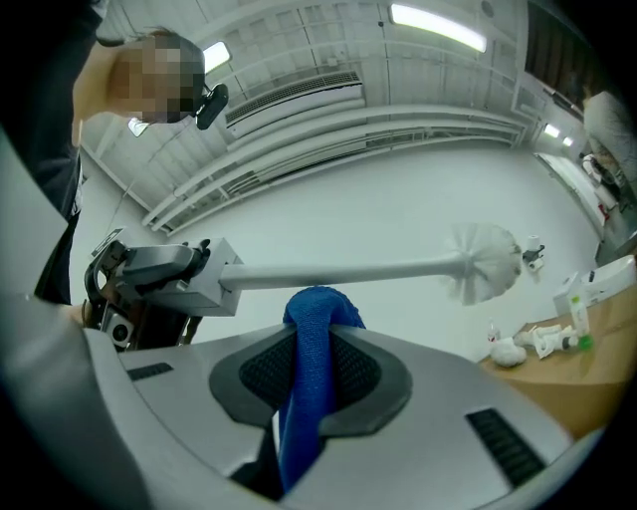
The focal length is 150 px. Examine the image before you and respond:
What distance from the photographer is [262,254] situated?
119.6cm

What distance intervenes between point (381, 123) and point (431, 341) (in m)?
1.784

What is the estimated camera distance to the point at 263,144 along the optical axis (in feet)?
3.846

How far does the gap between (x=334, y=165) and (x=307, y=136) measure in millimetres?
442

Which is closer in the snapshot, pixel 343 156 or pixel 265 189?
pixel 343 156

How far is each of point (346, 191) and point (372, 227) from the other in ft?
1.520

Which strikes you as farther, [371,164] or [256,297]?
[371,164]

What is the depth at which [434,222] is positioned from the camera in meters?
0.929

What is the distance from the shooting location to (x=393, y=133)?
1.267 meters

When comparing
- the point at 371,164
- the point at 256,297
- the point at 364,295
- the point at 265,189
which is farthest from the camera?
the point at 265,189

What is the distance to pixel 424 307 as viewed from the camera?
2.313ft

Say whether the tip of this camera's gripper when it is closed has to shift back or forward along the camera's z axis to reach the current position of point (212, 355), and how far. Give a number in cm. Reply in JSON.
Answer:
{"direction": "back", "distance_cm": 5.0}

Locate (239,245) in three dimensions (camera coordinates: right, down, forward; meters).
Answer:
(-0.718, -0.054, 1.327)

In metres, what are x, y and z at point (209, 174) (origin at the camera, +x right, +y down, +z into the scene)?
(-1.109, -0.801, 1.280)

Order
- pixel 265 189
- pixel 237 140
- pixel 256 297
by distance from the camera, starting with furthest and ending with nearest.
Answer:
1. pixel 265 189
2. pixel 237 140
3. pixel 256 297

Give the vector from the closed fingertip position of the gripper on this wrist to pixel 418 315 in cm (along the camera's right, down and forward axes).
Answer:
(57.3, 29.9, 58.8)

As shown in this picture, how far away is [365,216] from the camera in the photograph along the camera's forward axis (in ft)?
3.646

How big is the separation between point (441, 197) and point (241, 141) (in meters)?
1.878

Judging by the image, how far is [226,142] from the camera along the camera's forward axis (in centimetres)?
132.9

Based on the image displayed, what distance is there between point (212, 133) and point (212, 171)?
479 millimetres

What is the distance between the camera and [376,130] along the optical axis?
116.3cm

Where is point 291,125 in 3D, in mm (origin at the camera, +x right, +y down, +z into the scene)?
(-224, -1161, 1132)

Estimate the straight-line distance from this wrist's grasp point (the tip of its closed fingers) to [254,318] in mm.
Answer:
1022

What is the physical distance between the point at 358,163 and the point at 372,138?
31.6cm

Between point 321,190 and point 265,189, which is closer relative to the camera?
point 321,190

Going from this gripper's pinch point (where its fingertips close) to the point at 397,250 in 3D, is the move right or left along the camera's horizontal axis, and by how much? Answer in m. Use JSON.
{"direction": "right", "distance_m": 0.546}

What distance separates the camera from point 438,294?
2.333 ft
